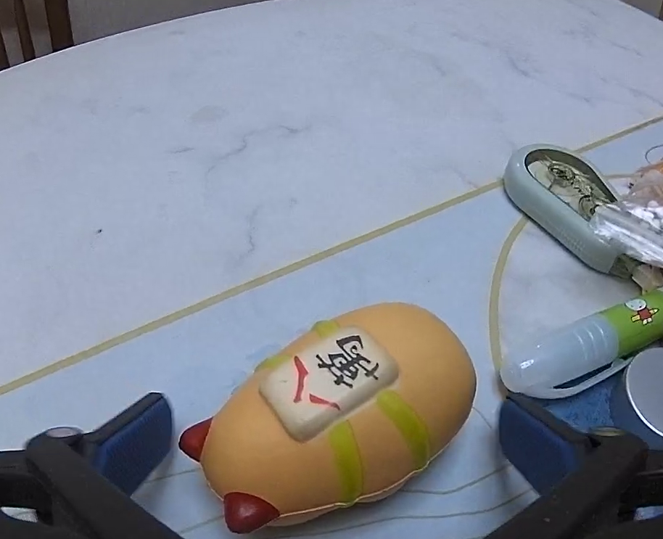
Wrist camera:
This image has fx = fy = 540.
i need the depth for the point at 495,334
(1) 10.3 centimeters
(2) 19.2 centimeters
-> (2) 19.2 centimeters
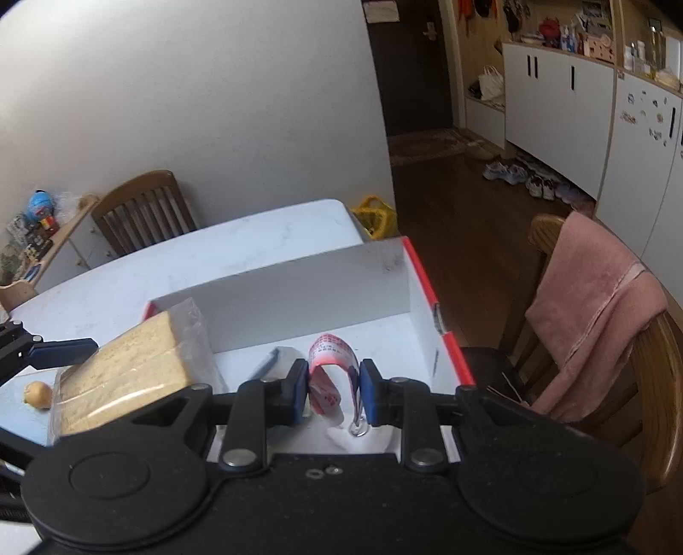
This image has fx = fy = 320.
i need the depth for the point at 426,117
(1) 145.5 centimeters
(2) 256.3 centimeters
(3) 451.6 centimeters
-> (2) 256.3 centimeters
